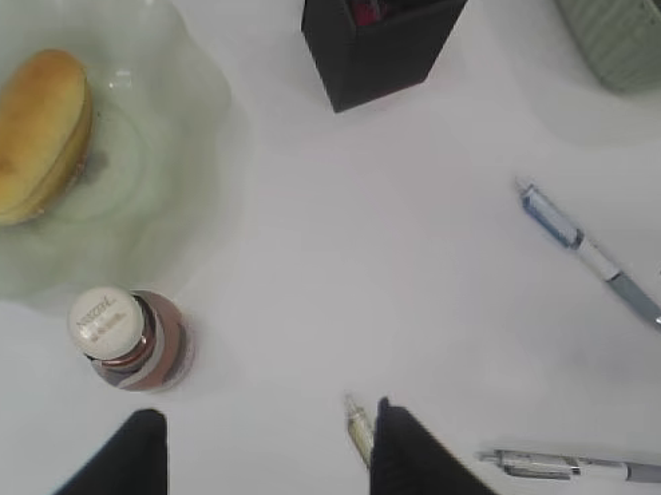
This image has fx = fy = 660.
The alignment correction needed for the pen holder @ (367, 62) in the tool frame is 2.5 inches right and 2.1 inches up.
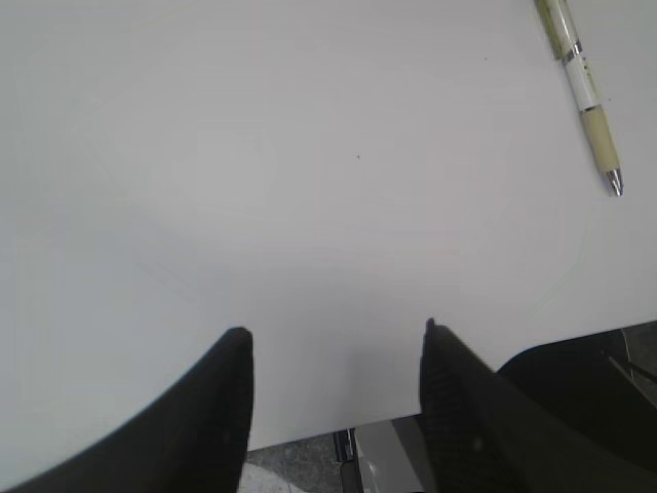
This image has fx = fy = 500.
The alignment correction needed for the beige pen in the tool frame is 5.2 inches right and 3.0 inches up.
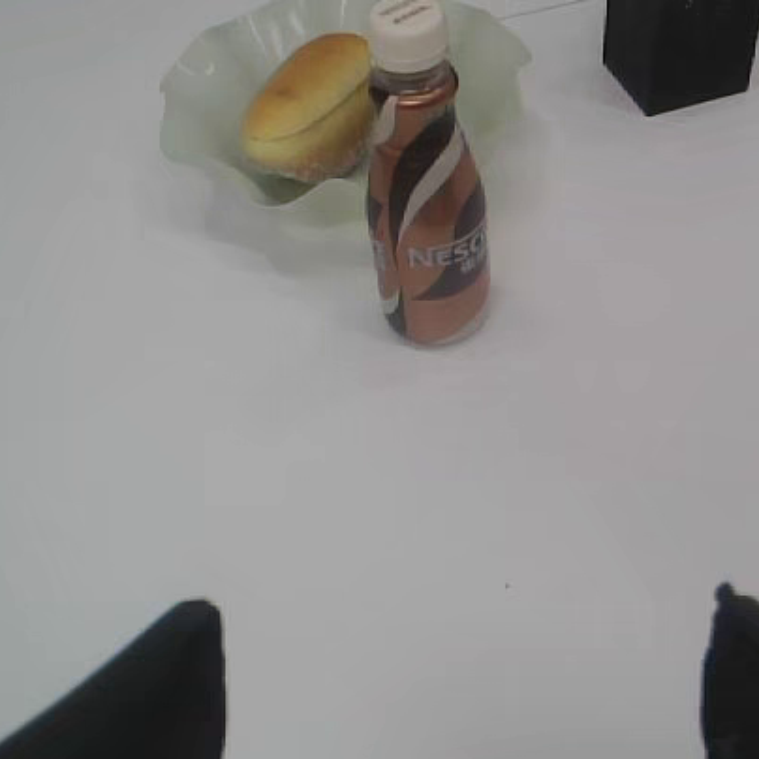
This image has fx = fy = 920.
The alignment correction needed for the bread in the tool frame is 3.3 inches left and 1.5 inches up.
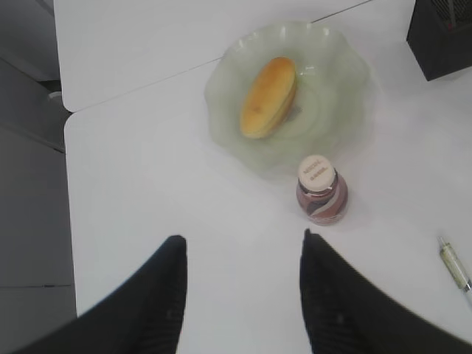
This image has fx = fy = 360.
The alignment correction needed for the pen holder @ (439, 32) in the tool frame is 8.7 inches right and 2.5 inches up.
